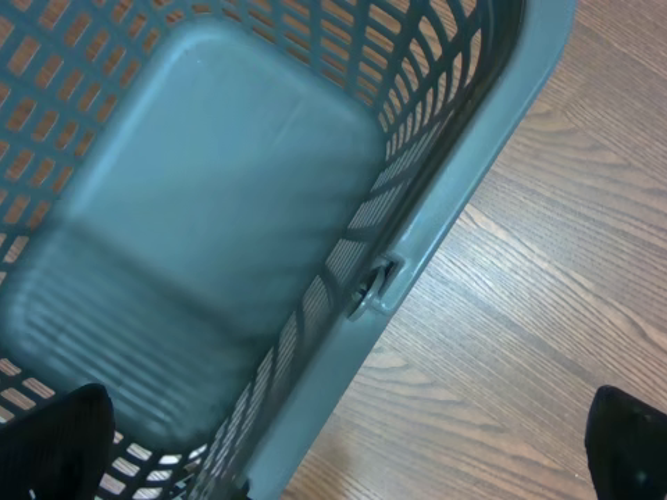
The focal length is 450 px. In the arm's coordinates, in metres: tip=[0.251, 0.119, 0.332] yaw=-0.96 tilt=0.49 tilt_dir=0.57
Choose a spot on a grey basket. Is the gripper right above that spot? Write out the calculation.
Grey basket: pixel (260, 138)
Where the gripper would land: (336, 350)
Gap right in the picture ≈ -0.069 m
Gap up in the picture ≈ 0.149 m
Picture right, in the arm's axes = (cos(yaw), sin(yaw)) = (cos(-0.96), sin(-0.96)) = (0.574, -0.819)
Picture up, in the arm's axes = (-sin(yaw), cos(yaw)) = (0.819, 0.574)
Move = gap right · picture right + gap up · picture up = -0.069 · (0.574, -0.819) + 0.149 · (0.819, 0.574) = (0.082, 0.142) m
Target = tip + move = (0.251, 0.119) + (0.082, 0.142) = (0.333, 0.261) m
Distance to move = √(0.082² + 0.142²) = 0.164 m
Lined up (within 0.02 m)? 0.164 ≥ 0.02, so no
